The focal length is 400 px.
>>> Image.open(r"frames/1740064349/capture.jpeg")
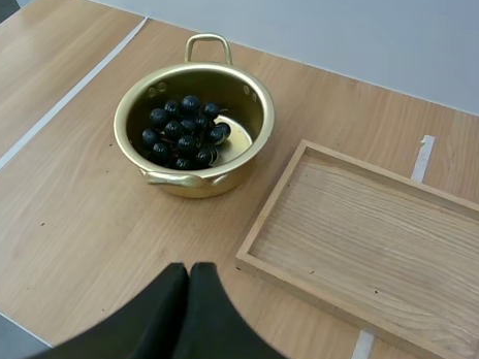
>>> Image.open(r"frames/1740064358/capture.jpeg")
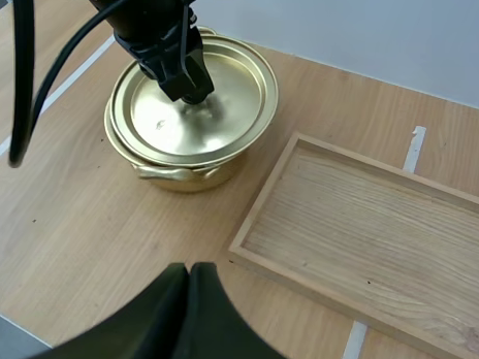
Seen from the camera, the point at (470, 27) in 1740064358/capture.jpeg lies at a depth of 419 mm.
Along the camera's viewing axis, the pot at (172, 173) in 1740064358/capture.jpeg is 363 mm out.
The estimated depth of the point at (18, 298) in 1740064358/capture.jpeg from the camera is 379 mm.
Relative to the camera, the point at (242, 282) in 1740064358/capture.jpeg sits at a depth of 380 mm.
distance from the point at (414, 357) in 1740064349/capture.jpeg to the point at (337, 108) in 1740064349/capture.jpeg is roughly 296 mm
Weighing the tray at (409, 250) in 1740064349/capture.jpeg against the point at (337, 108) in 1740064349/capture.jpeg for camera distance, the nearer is the tray at (409, 250) in 1740064349/capture.jpeg.
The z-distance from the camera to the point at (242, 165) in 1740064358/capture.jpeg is 457 mm.
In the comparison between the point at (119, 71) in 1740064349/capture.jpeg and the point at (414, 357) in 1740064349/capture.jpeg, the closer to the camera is the point at (414, 357) in 1740064349/capture.jpeg.
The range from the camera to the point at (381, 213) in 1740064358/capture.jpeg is 407 mm.
